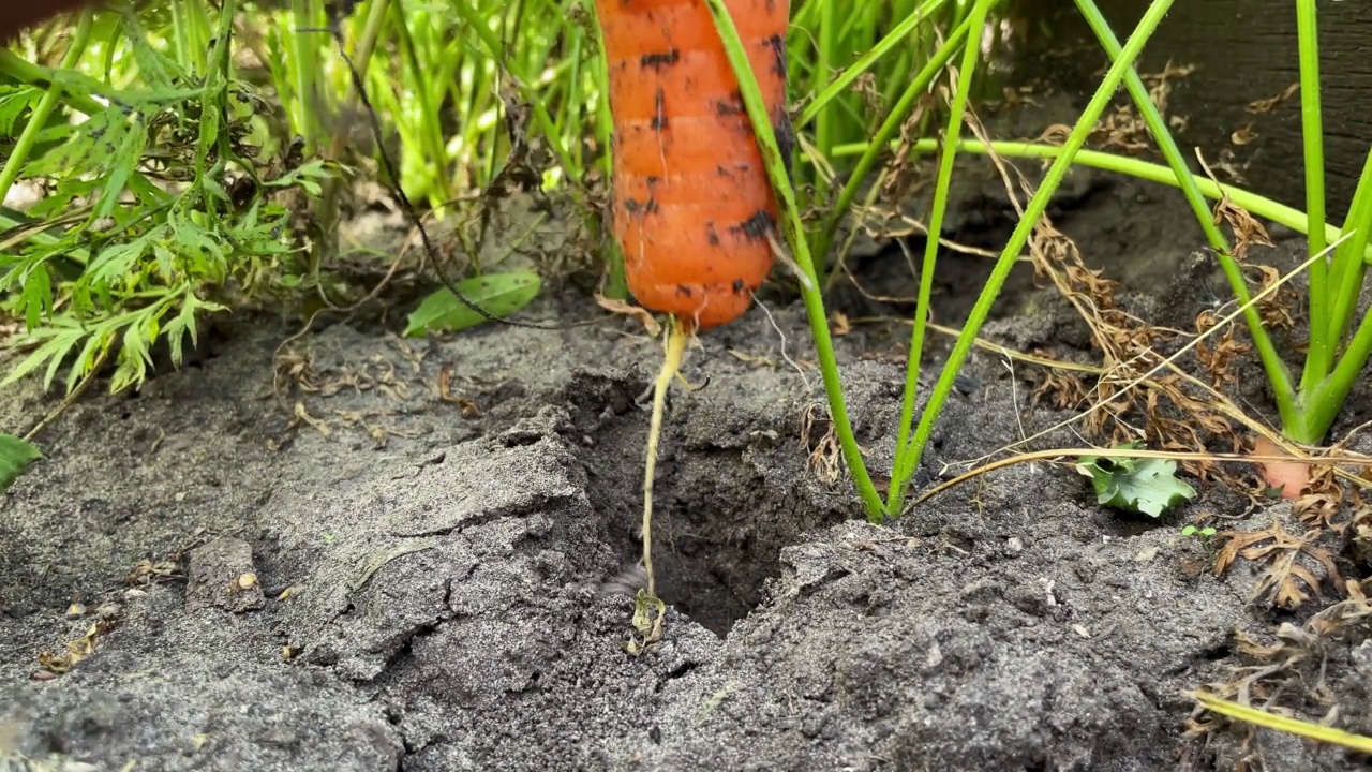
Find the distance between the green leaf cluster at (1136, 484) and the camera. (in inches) Roughly 10.2 in.
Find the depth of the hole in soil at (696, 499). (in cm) Roughly 28.9 cm.
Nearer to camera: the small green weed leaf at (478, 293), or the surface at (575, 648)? That would be the surface at (575, 648).
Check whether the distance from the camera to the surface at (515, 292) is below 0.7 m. yes
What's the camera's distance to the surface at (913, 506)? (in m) Roughly 0.259 m from the viewpoint.
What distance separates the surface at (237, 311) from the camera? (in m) Close to 0.337 m.
